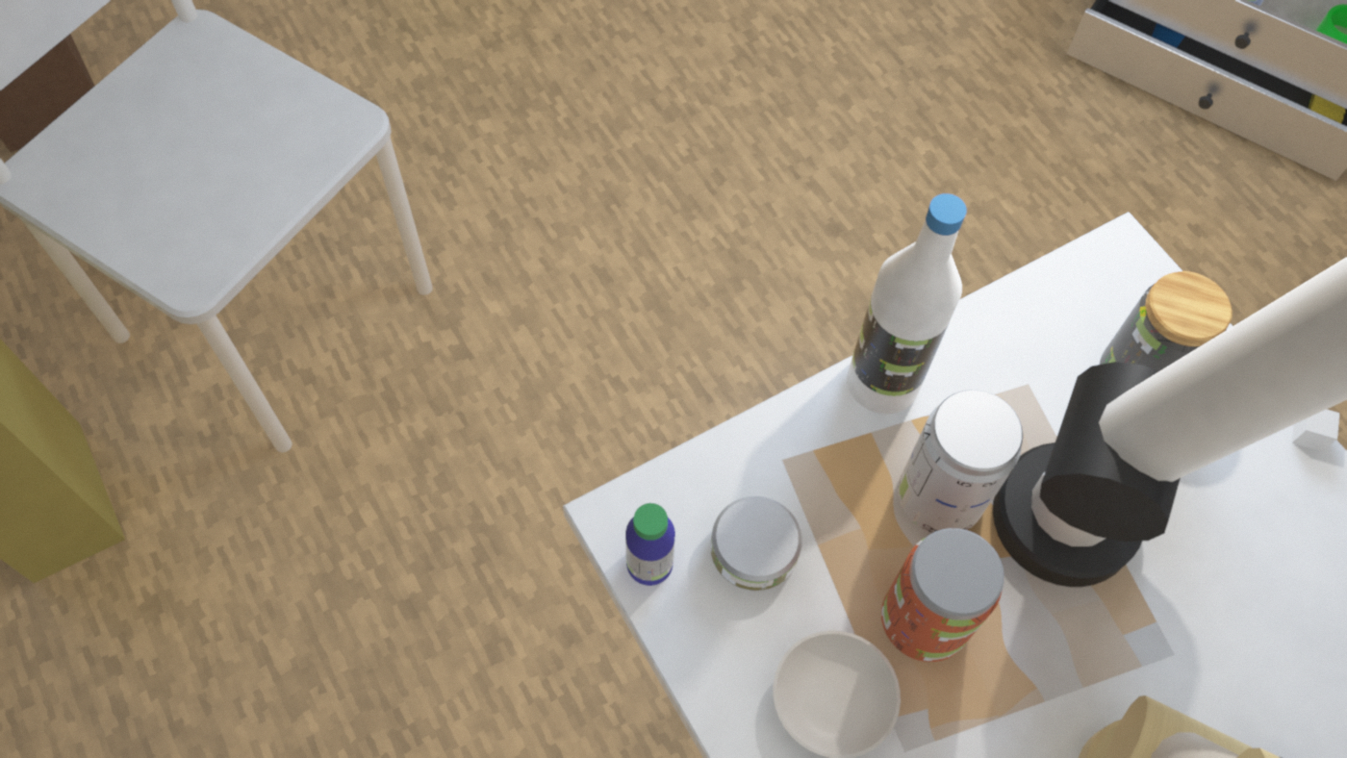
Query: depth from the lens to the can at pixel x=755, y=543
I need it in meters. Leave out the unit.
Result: 1.13
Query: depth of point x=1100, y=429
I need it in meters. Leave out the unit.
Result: 1.01
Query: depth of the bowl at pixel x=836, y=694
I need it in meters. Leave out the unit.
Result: 1.10
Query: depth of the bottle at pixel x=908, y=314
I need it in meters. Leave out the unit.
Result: 1.07
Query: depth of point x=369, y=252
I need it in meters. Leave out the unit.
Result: 2.25
